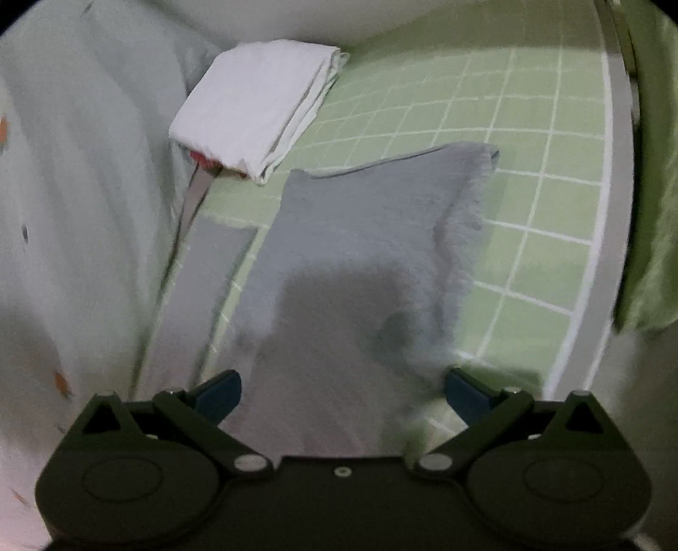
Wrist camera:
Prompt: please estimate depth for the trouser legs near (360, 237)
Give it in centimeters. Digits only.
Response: 22.8

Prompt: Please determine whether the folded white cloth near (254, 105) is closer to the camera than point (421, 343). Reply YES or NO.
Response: NO

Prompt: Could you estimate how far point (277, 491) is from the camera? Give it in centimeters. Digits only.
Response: 4.9

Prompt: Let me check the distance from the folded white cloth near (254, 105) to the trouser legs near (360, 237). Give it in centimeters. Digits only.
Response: 31.7

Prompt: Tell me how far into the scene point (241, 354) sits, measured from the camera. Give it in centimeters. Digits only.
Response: 28.4

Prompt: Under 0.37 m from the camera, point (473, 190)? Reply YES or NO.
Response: YES

